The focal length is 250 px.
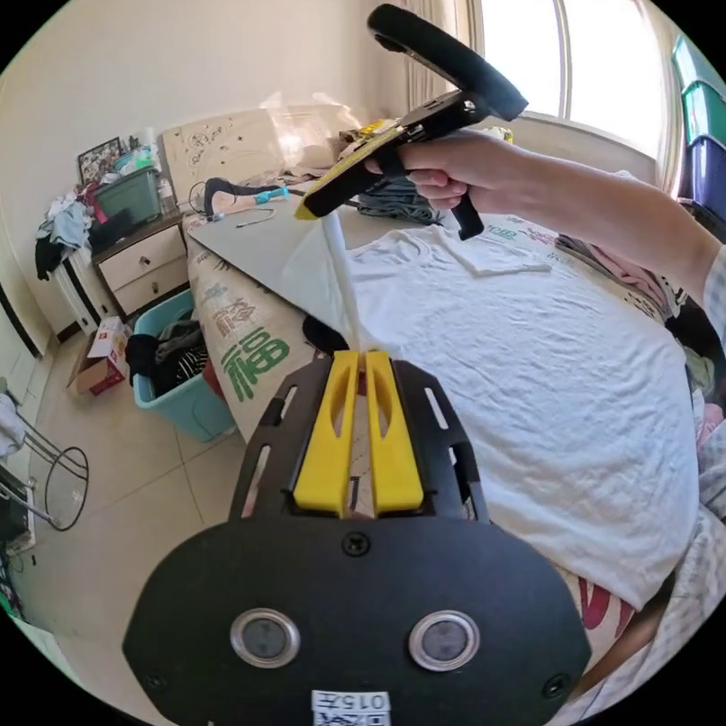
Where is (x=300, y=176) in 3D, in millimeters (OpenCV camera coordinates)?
(-432, -1271, 1410)

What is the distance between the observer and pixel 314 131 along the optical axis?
4.978ft

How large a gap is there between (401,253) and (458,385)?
329mm

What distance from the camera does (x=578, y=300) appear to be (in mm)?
371

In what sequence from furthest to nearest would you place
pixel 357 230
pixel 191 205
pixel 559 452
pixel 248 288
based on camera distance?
pixel 191 205
pixel 357 230
pixel 248 288
pixel 559 452

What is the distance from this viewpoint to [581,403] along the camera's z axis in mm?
231

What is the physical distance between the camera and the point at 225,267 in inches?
21.46

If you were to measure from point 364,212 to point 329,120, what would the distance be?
5.867 ft

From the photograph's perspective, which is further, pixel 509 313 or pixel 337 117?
pixel 337 117

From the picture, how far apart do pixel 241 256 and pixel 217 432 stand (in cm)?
56.0

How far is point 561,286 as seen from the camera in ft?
1.31

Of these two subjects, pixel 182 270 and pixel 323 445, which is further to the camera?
pixel 182 270

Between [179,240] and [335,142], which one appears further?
[335,142]

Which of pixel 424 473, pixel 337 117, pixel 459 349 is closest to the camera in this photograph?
pixel 424 473

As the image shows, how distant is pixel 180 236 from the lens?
3.517 feet

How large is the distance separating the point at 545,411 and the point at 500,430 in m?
0.07

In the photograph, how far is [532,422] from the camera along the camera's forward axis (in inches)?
8.78

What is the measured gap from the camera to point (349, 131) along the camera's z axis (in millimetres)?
1532

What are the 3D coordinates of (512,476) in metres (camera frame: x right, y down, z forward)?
(0.134, 0.104, 0.193)

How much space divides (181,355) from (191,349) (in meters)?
0.04

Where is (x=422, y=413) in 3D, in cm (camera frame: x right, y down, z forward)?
(2.1, 1.8, 8.7)

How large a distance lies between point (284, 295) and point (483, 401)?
321 mm

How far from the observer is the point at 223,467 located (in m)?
0.68
